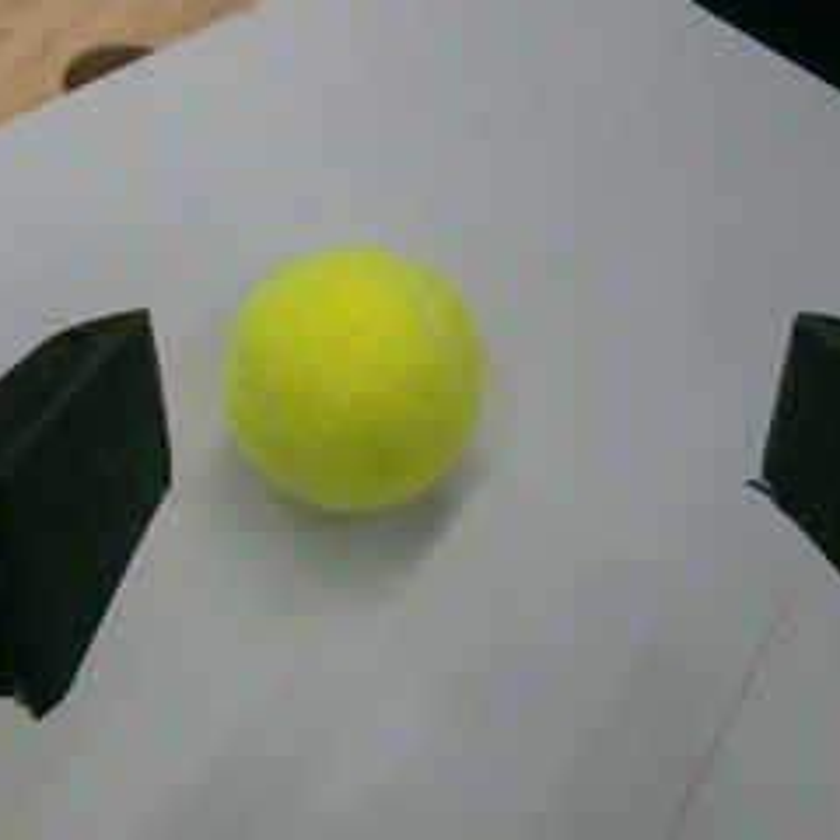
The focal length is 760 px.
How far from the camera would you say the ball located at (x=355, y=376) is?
167mm
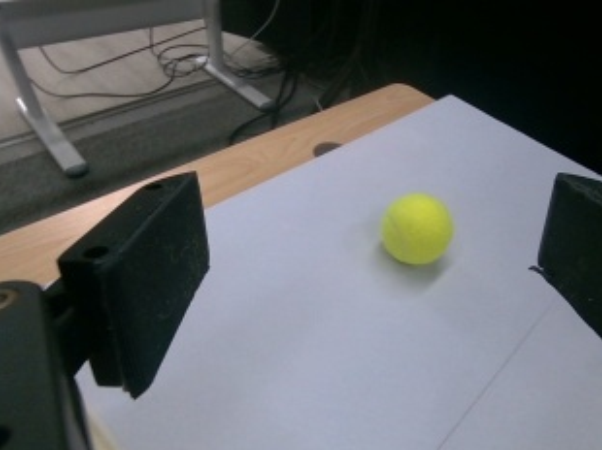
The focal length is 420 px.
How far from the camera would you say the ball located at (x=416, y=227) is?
369mm
